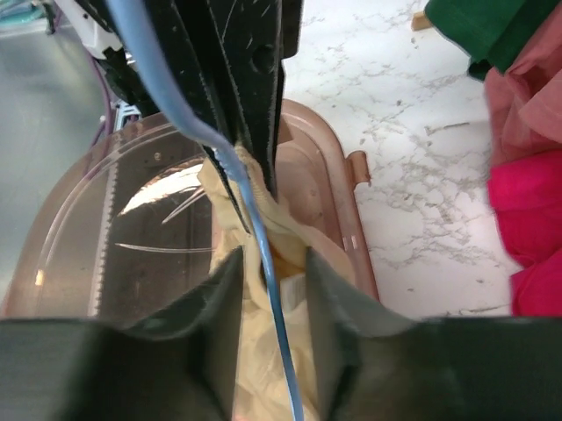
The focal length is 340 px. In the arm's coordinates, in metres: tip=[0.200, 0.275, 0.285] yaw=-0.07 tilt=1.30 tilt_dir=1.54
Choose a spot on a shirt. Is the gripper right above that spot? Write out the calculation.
Shirt: pixel (263, 351)
Where the gripper would land: (305, 327)
Offset right in the image ≈ -0.033 m
Offset up in the image ≈ -0.029 m
Image right, in the arm's axes = (cos(yaw), sin(yaw)) = (cos(-0.07), sin(-0.07)) = (0.998, -0.070)
Image up, in the arm's axes = (-sin(yaw), cos(yaw)) = (0.070, 0.998)
Move = offset right · image right + offset up · image up = -0.033 · (0.998, -0.070) + (-0.029) · (0.070, 0.998) = (-0.035, -0.027) m
Goal = tip + move = (0.200, 0.275) + (-0.035, -0.027) = (0.165, 0.248) m
Distance to move = √((-0.035)² + (-0.027)²) = 0.044 m
Lined up (within 0.02 m)? 0.044 ≥ 0.02, so no
